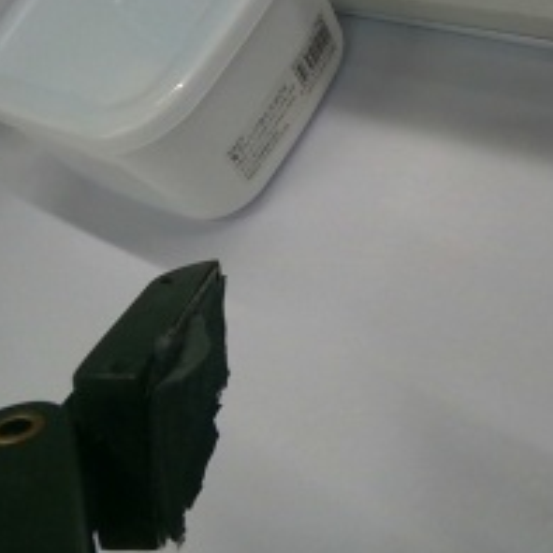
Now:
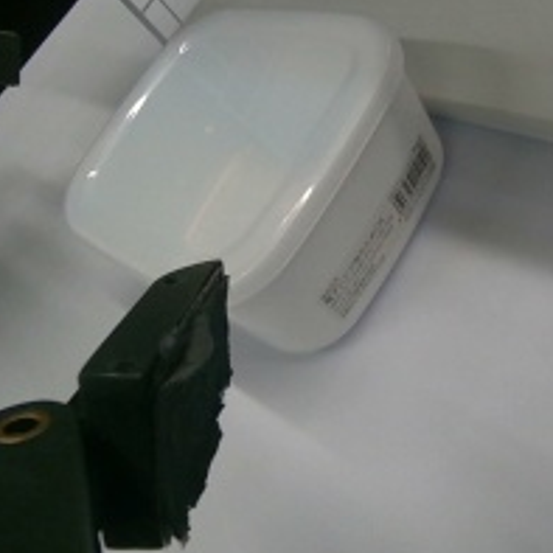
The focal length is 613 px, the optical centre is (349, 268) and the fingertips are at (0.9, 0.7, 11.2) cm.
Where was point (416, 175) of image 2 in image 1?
[318, 52]
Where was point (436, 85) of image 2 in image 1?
out of view
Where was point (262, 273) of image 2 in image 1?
[162, 122]
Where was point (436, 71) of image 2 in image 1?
out of view
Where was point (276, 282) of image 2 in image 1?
[176, 132]
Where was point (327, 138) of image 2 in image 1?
out of view
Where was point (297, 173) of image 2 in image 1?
[201, 29]
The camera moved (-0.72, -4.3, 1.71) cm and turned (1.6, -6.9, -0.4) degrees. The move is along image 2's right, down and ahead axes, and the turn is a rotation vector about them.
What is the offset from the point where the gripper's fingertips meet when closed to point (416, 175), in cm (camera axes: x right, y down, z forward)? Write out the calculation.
In image 1: (318, 52)
Lens distortion: small
Corrected for the turn = (318, 52) rotated by (-1.6, 6.9, 0.4) degrees = (393, 71)
Disparity in y = 71 - 175 = -104 px
Pixels from centre = 71 - 268 = -197 px
Depth = (focal length × move down - pixels from centre × move ahead) / disparity = (613 × (-4.3) - (-197) × 1.71) / (-104) = (-2635.9 - (-336.87)) / (-104) = -2299.03 / (-104) = 22.1 cm
Right of the camera = (x - centre x) × depth / focal length = (416 - 349) × 22.1 / 613 = 2.4 cm
Down from the camera = (y - centre y) × depth / focal length = (175 - 268) × 22.1 / 613 = -3.4 cm
From the fingertips = (right, down, depth) - fingertips = (2.4, -3.4, 22.1) - (0.9, 0.7, 11.2) = (1.5, -4.1, 10.9) cm
Between the fingers? no
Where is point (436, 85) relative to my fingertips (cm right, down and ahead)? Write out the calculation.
In image 1: out of view, so can't triangulate
Depth ≈ 24.4 cm
Right of the camera = (x - centre x) × depth / focal length = (436 - 349) × 24.4 / 613 = 3.5 cm
Down from the camera = (y - centre y) × depth / focal length = (85 - 268) × 24.4 / 613 = -7.3 cm
From the fingertips = (right, down, depth) - fingertips = (3.5, -7.3, 24.4) - (0.9, 0.7, 11.2) = (2.6, -8.0, 13.2) cm
Between the fingers? no
